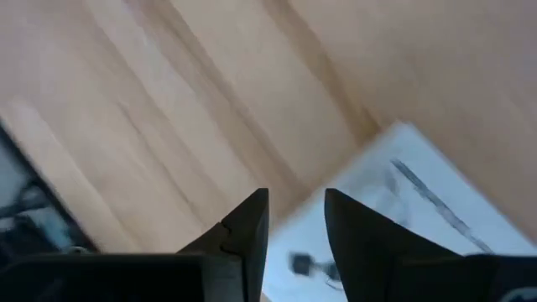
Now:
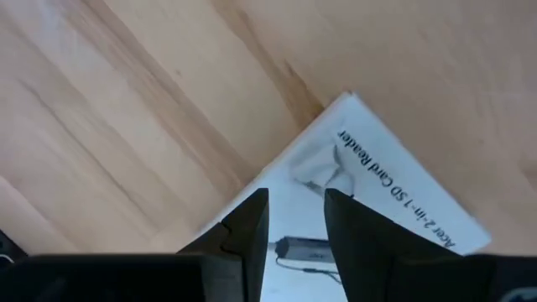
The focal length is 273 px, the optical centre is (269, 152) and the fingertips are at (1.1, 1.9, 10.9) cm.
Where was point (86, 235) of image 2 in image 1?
[150, 237]
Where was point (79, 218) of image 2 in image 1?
[145, 222]
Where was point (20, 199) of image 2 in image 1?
[99, 199]
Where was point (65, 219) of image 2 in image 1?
[133, 221]
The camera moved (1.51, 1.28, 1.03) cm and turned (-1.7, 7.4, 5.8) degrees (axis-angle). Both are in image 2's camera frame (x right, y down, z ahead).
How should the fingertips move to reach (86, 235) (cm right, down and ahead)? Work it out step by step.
Match in image 1: (150, 237)
Lens distortion: small
Corrected for the turn = (150, 237) rotated by (1.7, -7.4, -5.8) degrees = (116, 248)
Disparity in x = 116 − 86 = 30 px
Pixels from centre = 116 − 269 = -153 px
Depth = (focal length × move right − pixels from centre × move ahead) ÷ disparity = (273 × 1.51 − (-153) × 1.03) ÷ 30 = (412.23 − (-157.59)) ÷ 30 = 569.82 ÷ 30 = 19.0 cm
Right of the camera ≈ -12.9 cm
Down from the camera ≈ 5.8 cm
From the fingertips = (right, down, depth) − fingertips = (-12.9, 5.8, 19.0) − (1.1, 1.9, 10.9) = (-14.0, 3.9, 8.1) cm
Would the fingertips close on that exact spot? no
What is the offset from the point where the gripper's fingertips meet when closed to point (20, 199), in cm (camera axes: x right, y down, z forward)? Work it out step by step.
Match in image 1: (99, 199)
Lens distortion: small
Corrected for the turn = (99, 199) rotated by (1.7, -7.4, -5.8) degrees = (53, 215)
Disparity in x = 53 − 20 = 33 px
Pixels from centre = 53 − 269 = -216 px
Depth = (focal length × move right − pixels from centre × move ahead) ÷ disparity = (273 × 1.51 − (-216) × 1.03) ÷ 33 = (412.23 − (-222.48)) ÷ 33 = 634.71 ÷ 33 = 19.2 cm
Right of the camera ≈ -17.7 cm
Down from the camera ≈ 3.3 cm
From the fingertips = (right, down, depth) − fingertips = (-17.7, 3.3, 19.2) − (1.1, 1.9, 10.9) = (-18.8, 1.4, 8.3) cm
Would the fingertips close on that exact spot? no
